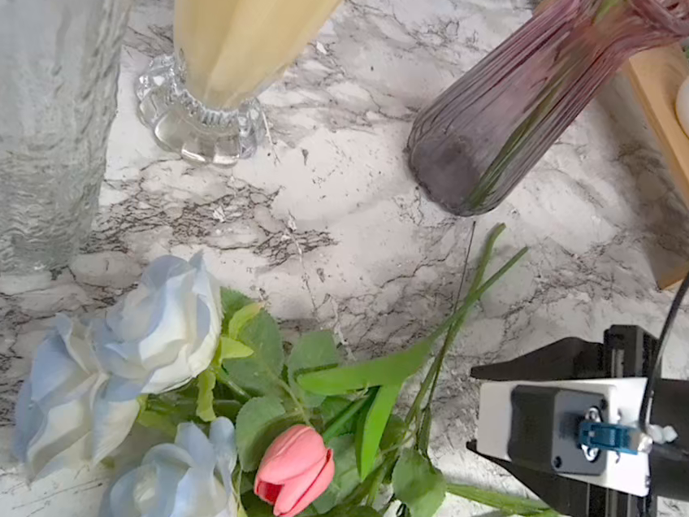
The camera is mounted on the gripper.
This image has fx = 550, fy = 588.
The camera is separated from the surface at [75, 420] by 233 mm.
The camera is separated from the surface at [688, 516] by 474 mm.
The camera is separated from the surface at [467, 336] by 439 mm.
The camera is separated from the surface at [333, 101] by 480 mm.
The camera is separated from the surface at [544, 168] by 591 mm.
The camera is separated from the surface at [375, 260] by 427 mm.
